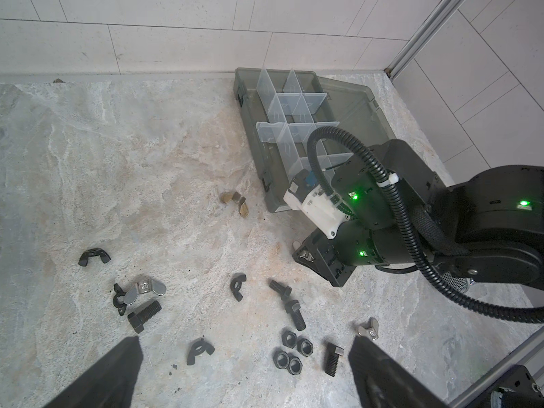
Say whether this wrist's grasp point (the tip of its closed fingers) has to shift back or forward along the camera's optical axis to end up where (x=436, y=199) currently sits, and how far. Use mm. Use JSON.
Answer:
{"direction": "forward", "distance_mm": 133}

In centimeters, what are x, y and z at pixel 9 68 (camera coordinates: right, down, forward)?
(-46.7, -22.8, 36.4)

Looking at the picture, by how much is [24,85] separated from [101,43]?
14.9 cm

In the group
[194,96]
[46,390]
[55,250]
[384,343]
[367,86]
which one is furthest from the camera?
[367,86]

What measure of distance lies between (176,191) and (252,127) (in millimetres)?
187

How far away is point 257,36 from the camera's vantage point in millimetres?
530

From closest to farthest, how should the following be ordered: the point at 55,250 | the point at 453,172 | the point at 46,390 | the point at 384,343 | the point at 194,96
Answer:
the point at 46,390
the point at 55,250
the point at 384,343
the point at 194,96
the point at 453,172

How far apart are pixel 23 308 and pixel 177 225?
21.3 cm

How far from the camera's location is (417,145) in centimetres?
67.9

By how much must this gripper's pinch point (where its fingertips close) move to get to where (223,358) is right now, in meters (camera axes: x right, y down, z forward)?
(-0.058, 0.149, 0.216)

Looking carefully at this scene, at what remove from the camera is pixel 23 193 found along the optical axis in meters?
0.29

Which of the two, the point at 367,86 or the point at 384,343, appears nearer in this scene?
the point at 384,343

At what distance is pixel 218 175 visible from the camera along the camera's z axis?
42.2 cm

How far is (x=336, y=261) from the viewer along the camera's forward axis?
323 millimetres

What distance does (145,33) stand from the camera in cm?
42.4

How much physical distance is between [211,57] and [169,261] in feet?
1.44

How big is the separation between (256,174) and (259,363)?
30.2 centimetres

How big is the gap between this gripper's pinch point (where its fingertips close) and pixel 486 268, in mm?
205

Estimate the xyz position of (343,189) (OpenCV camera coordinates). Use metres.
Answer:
(0.070, -0.013, 0.241)

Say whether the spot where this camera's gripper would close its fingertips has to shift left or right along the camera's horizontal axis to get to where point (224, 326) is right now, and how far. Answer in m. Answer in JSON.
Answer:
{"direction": "left", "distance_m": 0.060}

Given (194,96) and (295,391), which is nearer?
(295,391)

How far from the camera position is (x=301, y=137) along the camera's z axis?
512 mm

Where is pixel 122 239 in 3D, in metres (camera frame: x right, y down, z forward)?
(-0.229, 0.051, 0.319)

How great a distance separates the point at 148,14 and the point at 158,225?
35.8cm

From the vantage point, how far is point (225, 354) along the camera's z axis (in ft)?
1.01

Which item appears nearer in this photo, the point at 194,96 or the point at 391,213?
the point at 391,213

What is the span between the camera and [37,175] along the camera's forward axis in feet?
1.02
